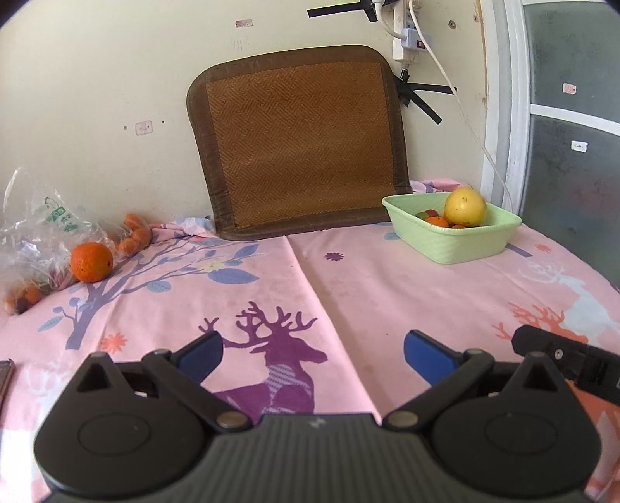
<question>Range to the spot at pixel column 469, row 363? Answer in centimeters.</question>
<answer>That's 8.2 cm.</answer>
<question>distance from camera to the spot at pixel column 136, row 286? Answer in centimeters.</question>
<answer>Approximately 32.5 cm.</answer>
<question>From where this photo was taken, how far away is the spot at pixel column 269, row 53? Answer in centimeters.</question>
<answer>It's roughly 40.1 cm from the lens.</answer>
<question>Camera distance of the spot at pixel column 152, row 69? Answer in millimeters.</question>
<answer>Looks like 360 mm.</answer>
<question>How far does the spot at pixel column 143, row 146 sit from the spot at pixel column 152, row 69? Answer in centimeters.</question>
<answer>15.0 cm</answer>
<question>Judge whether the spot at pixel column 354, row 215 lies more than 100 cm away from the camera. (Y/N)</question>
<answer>N.</answer>
